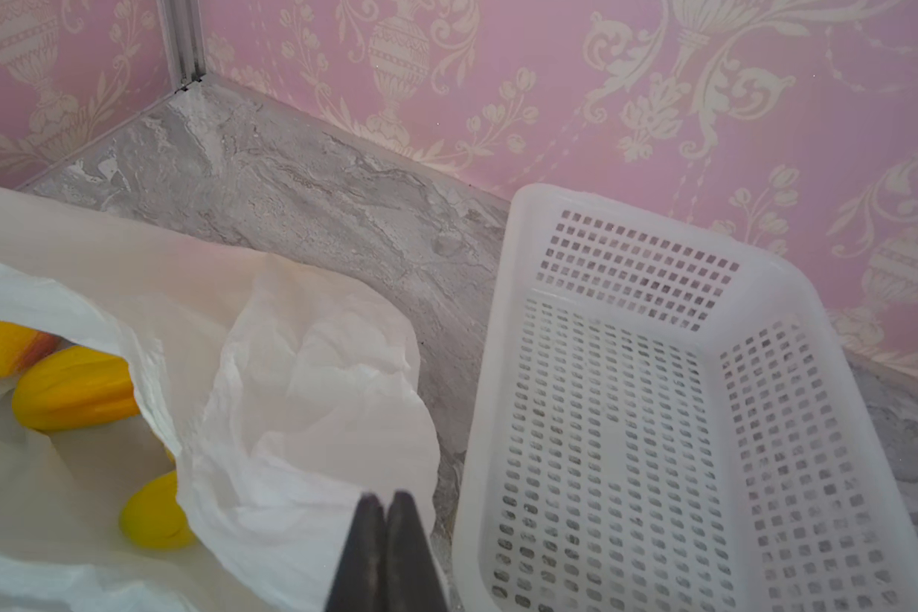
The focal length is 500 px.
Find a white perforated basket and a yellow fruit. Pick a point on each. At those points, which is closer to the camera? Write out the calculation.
White perforated basket: at (686, 540), depth ~ 37.5 cm
Yellow fruit: at (76, 391), depth ~ 31.0 cm
Compare the depths: 31.0 < 37.5
Closer to the camera: yellow fruit
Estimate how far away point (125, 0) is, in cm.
63.1
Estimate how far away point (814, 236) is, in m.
0.500
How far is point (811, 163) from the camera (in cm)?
46.6
